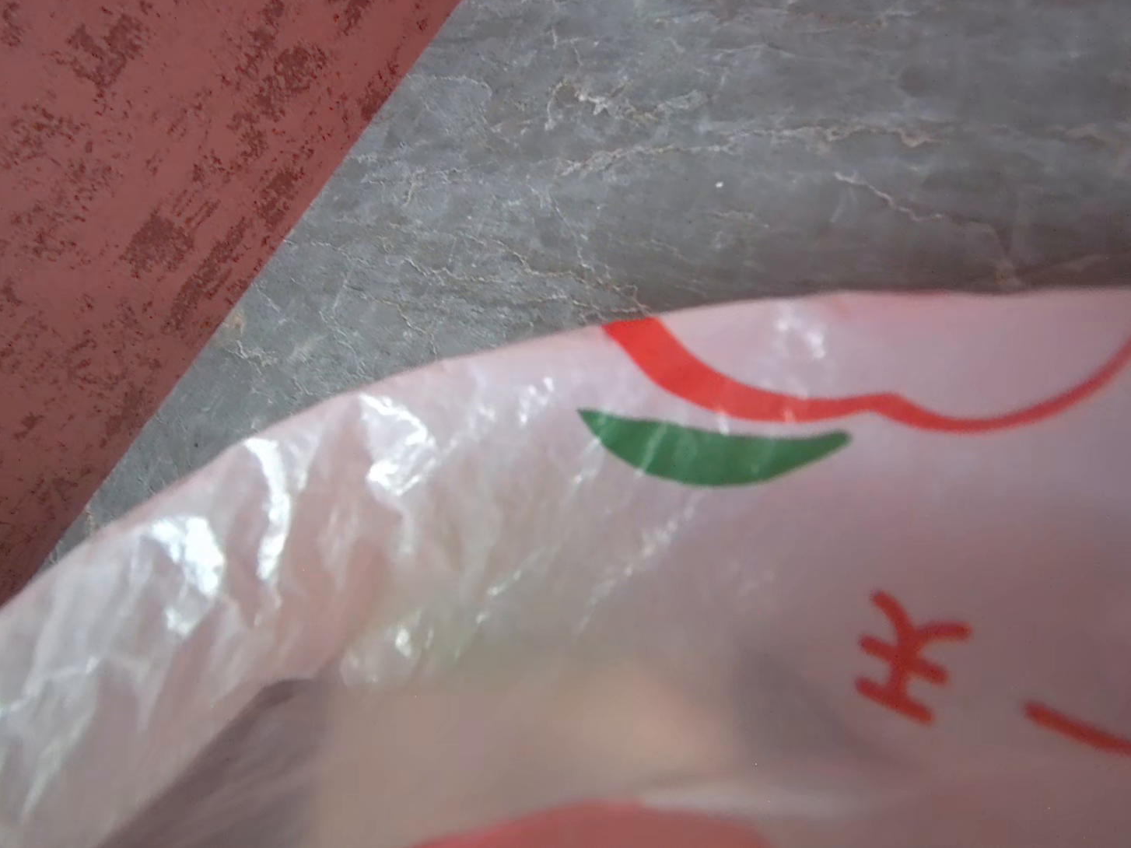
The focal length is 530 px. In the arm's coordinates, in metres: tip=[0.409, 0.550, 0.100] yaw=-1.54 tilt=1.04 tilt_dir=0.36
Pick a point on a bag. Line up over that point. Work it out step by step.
Bag: at (339, 638)
Going straight down, the gripper lands at: (646, 673)
Offset right in the picture ~ -0.071 m
Offset up in the picture ~ 0.009 m
Picture right, in the arm's axes = (cos(yaw), sin(yaw)) = (cos(-1.54), sin(-1.54)) = (0.031, -1.000)
Picture up, in the arm's axes = (-sin(yaw), cos(yaw)) = (1.000, 0.031)
Move = offset right * picture right + offset up * picture up = -0.071 * (0.031, -1.000) + 0.009 * (1.000, 0.031) = (0.007, 0.071) m
Target = tip + move = (0.409, 0.550) + (0.007, 0.071) = (0.416, 0.621) m
Distance to move = sqrt(0.007**2 + 0.071**2) = 0.071 m
Already lined up (within 0.02 m)? 0.071 >= 0.02, so no
